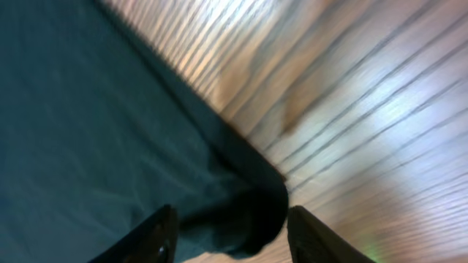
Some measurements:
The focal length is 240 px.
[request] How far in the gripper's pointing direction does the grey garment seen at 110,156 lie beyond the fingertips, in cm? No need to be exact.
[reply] around 6 cm
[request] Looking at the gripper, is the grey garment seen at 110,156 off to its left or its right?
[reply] left
